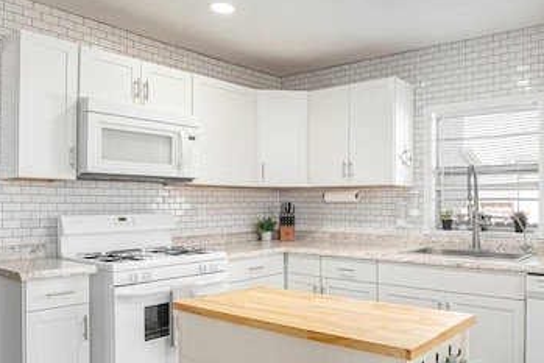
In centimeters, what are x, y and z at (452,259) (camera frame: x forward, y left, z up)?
(301, -109, -47)

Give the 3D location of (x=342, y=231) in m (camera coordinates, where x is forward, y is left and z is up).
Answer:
(4.53, -0.62, -0.44)

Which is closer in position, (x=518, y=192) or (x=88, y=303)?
(x=88, y=303)

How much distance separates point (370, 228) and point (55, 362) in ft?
8.34

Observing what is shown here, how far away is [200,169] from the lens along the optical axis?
3956 millimetres

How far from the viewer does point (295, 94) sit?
4.46 metres

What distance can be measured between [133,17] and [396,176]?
2116mm

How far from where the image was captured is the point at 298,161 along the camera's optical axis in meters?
4.44

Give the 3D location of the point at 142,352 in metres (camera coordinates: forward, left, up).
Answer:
(2.97, 0.72, -0.97)

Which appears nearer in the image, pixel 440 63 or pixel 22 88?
pixel 22 88

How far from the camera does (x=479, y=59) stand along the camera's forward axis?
3.75 meters

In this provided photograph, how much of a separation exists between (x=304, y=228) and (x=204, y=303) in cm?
287

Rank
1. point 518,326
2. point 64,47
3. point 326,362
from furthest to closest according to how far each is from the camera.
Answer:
point 64,47, point 518,326, point 326,362

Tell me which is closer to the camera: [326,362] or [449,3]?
[326,362]

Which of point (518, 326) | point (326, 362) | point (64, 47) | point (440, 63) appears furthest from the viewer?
point (440, 63)

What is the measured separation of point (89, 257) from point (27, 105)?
94 cm

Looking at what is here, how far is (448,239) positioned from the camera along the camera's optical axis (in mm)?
3803

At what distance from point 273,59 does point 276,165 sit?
2.96 feet

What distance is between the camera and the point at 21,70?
3097 mm

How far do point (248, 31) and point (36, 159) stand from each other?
1.66 meters

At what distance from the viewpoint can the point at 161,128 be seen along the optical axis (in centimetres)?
354

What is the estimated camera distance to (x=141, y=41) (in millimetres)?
4001

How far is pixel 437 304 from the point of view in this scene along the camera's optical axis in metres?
3.06
